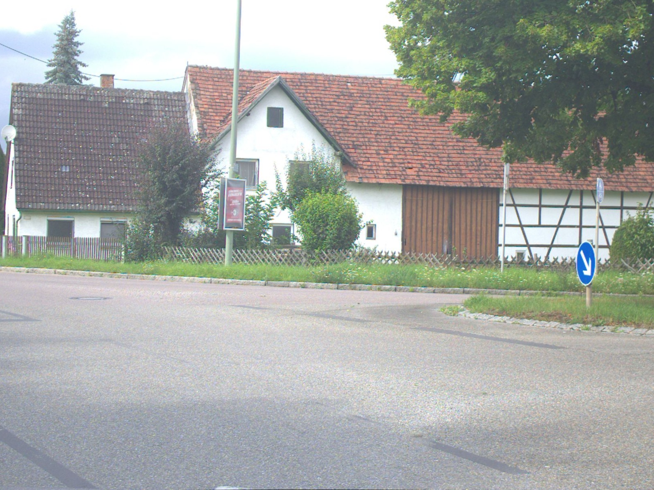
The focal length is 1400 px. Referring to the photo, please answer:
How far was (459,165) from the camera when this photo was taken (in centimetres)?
5914

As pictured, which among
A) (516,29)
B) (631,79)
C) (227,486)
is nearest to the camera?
(227,486)

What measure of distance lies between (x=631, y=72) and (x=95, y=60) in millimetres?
57173

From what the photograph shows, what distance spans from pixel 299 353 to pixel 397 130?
149 feet

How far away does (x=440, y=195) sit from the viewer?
58.8 meters

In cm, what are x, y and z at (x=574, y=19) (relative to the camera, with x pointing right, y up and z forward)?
(329, 298, 1871)

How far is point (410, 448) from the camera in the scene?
915 centimetres

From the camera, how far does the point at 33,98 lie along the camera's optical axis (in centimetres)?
5765

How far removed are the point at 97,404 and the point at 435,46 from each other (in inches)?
480

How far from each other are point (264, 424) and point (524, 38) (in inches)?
412

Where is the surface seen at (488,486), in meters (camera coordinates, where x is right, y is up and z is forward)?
(0.91, -1.35, 7.92)

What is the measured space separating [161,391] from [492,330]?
7.35 meters

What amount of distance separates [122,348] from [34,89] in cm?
4436

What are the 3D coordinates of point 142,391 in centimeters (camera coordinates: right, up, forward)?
(-155, -122, 1174)

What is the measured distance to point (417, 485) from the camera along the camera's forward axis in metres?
7.94

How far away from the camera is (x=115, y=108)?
191 ft

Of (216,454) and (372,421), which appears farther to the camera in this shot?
(372,421)

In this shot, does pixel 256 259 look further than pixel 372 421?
Yes

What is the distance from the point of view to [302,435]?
379 inches

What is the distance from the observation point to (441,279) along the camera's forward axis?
1192 inches

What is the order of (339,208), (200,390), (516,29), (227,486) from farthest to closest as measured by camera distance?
(339,208) > (516,29) > (200,390) > (227,486)

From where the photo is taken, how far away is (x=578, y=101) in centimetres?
2099

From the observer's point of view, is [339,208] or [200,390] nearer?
[200,390]
